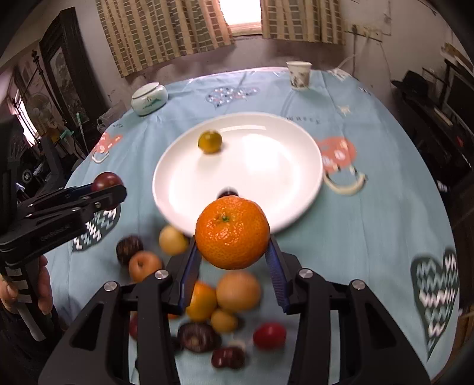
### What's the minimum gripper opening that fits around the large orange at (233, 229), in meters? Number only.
0.045

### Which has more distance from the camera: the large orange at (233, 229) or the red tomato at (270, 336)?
red tomato

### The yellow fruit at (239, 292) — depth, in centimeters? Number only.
15.5

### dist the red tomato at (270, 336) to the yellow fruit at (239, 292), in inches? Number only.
2.2

